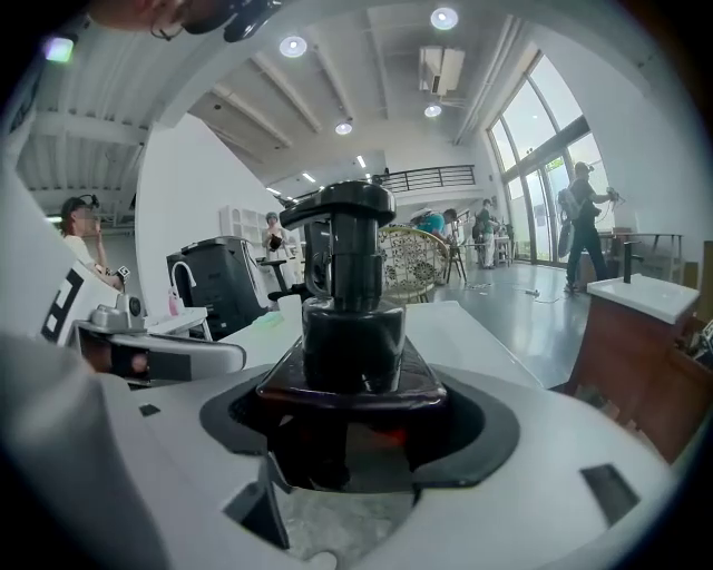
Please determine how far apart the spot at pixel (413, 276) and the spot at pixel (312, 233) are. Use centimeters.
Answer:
82.2 centimeters.
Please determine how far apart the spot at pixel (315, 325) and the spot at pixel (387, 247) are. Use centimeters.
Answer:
54.8 centimeters.
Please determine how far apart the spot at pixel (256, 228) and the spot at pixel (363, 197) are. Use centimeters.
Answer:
364.9 centimeters.
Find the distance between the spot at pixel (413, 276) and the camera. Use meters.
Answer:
0.638 meters.
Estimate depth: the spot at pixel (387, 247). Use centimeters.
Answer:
58.6 centimeters.
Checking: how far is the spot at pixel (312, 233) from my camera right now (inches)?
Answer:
45.8 inches.
